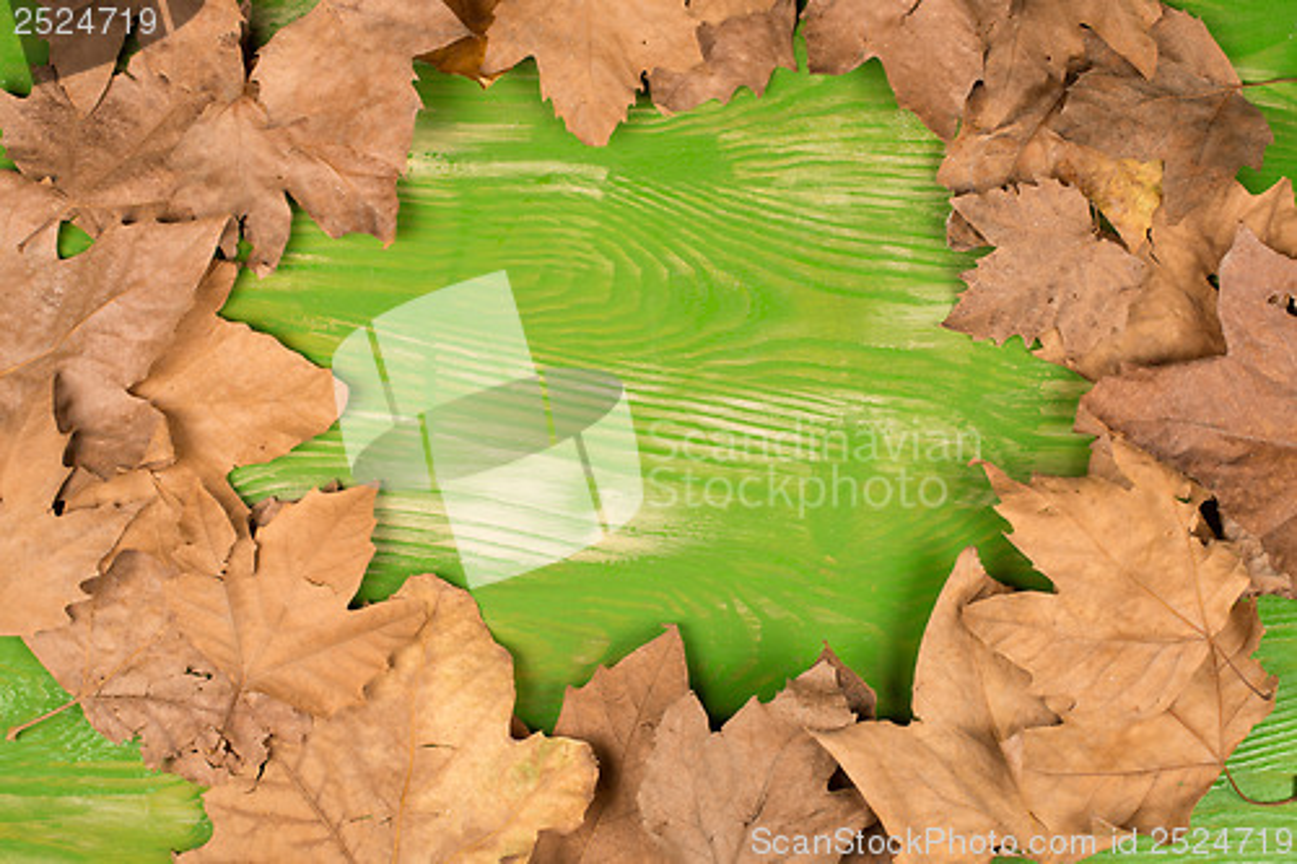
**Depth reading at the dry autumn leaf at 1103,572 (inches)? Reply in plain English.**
Depth: 20.4 inches.

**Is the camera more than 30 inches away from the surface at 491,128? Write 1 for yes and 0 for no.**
0

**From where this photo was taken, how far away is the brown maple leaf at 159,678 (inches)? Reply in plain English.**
It's 21.2 inches away.

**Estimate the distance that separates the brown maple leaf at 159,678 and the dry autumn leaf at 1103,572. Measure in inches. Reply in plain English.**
My estimate is 14.9 inches.

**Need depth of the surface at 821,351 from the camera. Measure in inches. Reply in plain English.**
It's about 21.6 inches away.

